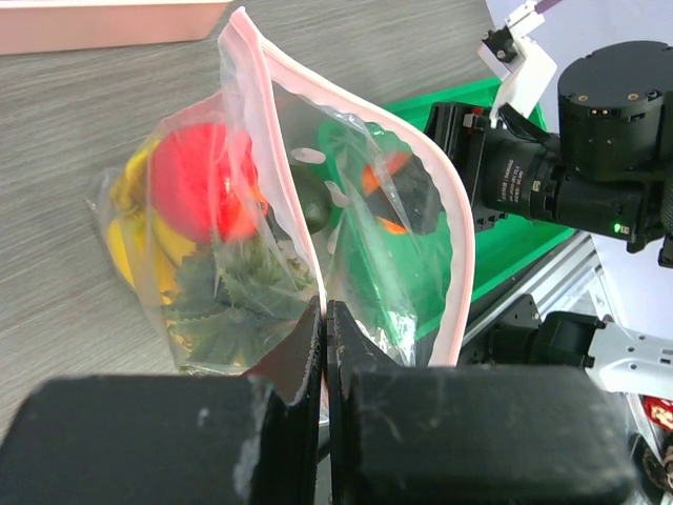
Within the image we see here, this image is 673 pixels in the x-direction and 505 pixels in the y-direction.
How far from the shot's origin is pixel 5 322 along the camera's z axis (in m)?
0.319

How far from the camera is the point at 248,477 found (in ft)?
0.103

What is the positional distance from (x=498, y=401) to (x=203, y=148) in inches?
8.83

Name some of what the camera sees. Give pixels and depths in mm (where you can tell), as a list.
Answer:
- red round fruit [201,179]: 228 mm
- dark avocado [310,194]

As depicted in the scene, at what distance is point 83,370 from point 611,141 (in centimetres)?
41.4

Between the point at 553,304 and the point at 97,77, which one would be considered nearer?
the point at 97,77

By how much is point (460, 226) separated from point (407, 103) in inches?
13.35

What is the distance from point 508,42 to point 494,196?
4.32 inches

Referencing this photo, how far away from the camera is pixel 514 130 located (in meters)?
0.303

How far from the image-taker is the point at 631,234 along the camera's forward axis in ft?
0.841

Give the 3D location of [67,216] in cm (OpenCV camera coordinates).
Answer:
(-22.7, -3.3, 34.4)

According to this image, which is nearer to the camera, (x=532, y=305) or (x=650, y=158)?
(x=650, y=158)

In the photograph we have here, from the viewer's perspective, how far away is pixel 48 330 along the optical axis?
0.332 metres

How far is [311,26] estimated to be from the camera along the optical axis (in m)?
0.476

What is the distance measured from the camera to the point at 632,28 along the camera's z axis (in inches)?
21.47

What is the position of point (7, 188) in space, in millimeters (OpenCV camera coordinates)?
(-262, -53, 325)

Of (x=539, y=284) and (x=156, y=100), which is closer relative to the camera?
(x=156, y=100)

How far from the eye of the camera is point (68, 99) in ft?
1.147
